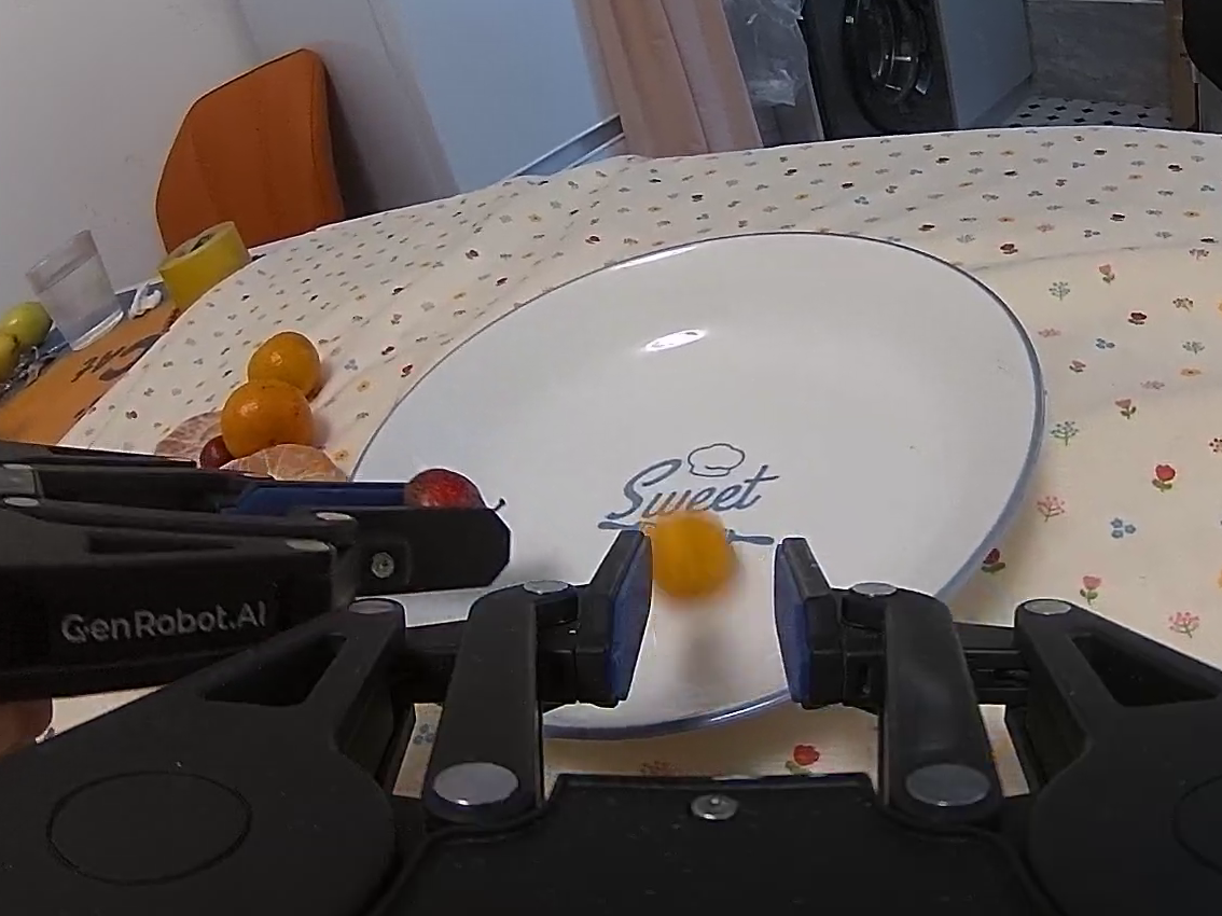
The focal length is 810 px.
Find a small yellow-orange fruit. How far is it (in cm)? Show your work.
Location: (689, 555)
Endpoints: (680, 505), (703, 598)
Size in the image = sqrt((703 - 680)**2 + (598 - 505)**2) = 96 px
Actual size ~ 2.4 cm
Depth = focal length * actual size / size in the image = 810 * 2.4 / 96 = 20.2 cm
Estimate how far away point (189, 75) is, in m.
1.156
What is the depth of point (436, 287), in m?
0.433
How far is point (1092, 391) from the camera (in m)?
0.231
